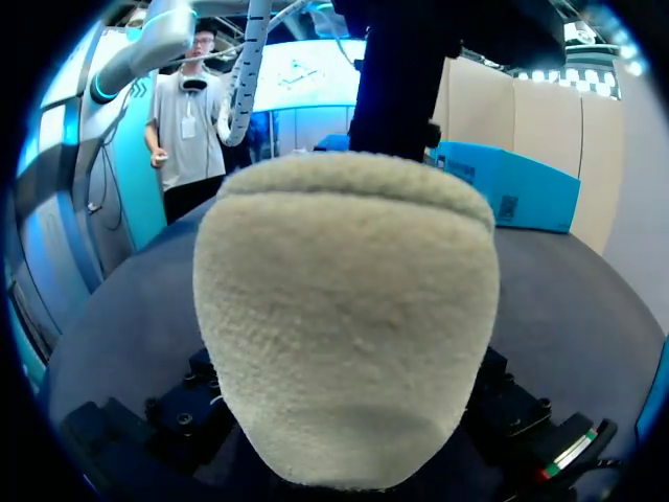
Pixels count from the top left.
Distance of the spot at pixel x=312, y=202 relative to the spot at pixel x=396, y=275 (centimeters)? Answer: 2.2
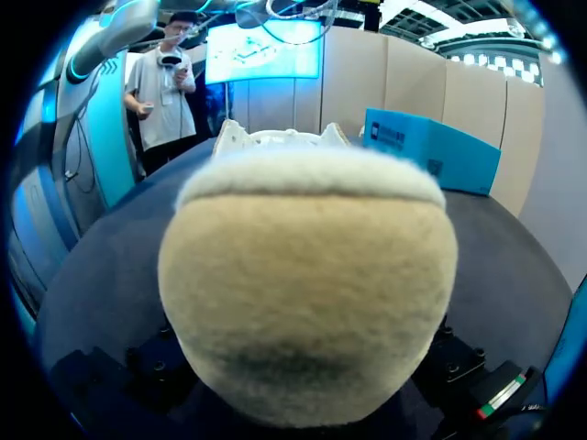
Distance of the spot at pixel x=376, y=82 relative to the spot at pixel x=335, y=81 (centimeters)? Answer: 42.8
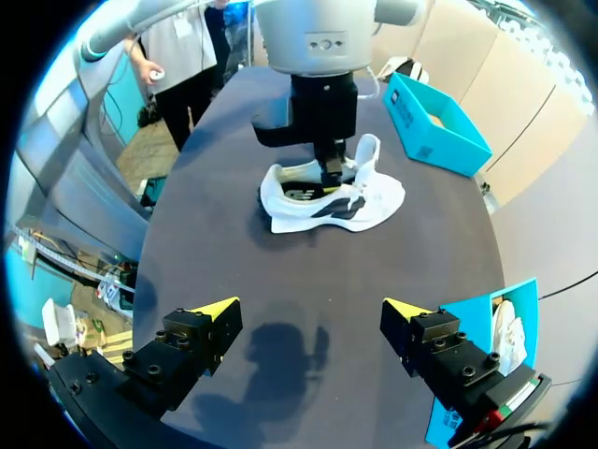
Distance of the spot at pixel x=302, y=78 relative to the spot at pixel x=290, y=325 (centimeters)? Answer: 33.6
